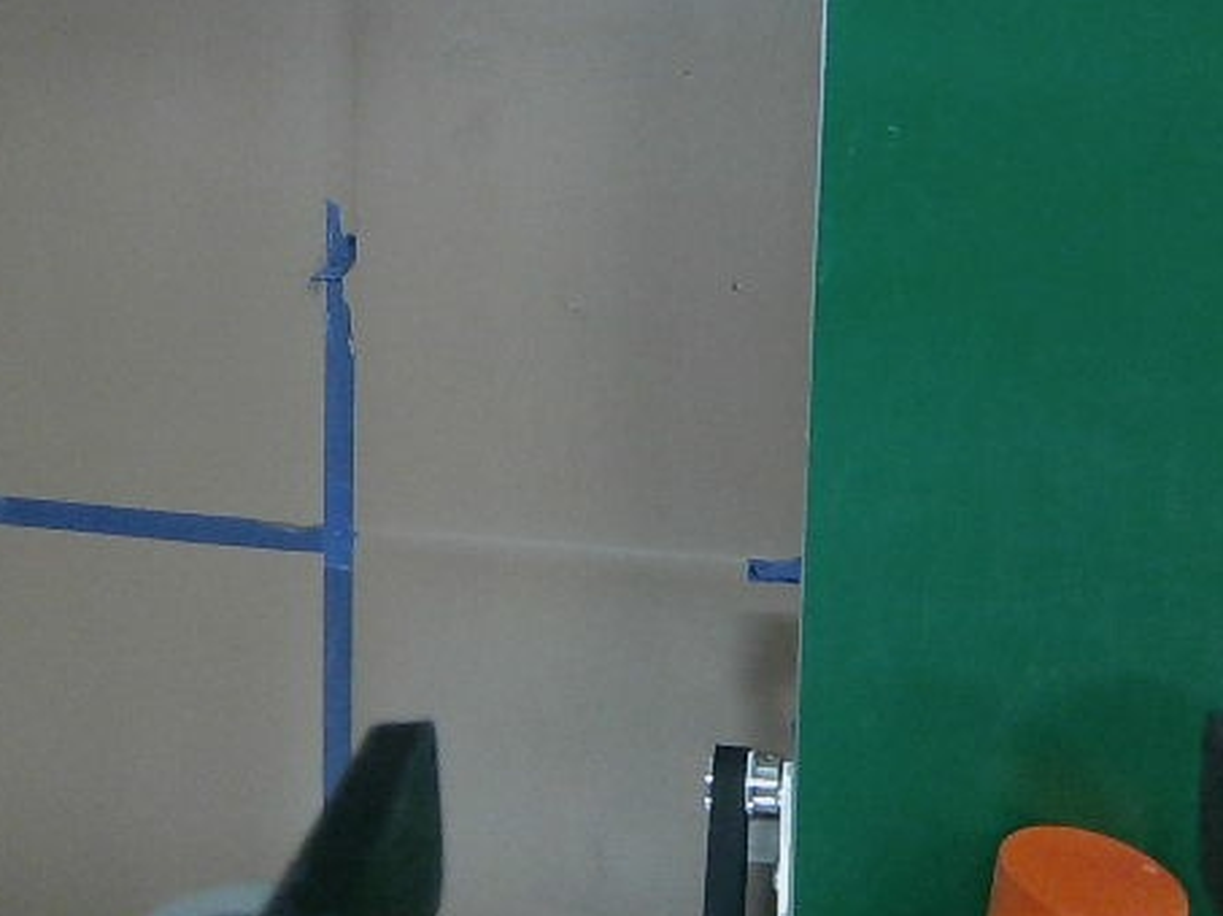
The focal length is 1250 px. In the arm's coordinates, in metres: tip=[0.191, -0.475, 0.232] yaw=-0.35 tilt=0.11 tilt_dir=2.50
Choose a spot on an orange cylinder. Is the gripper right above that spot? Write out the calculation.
Orange cylinder: at (1067, 887)
Spot straight below the gripper: (839, 484)
Offset right in the image ≈ 0.055 m
Offset up in the image ≈ -0.095 m
Image right, in the arm's axes = (cos(yaw), sin(yaw)) = (cos(-0.35), sin(-0.35)) = (0.939, -0.343)
Image up, in the arm's axes = (-sin(yaw), cos(yaw)) = (0.343, 0.939)
Move = offset right × image right + offset up × image up = 0.055 × (0.939, -0.343) + (-0.095) × (0.343, 0.939) = (0.019, -0.108) m
New position = tip + move = (0.191, -0.475) + (0.019, -0.108) = (0.210, -0.583) m
Length of the move = √(0.019² + (-0.108)²) = 0.110 m
Lined up (within 0.02 m)? 0.110 ≥ 0.02, so no
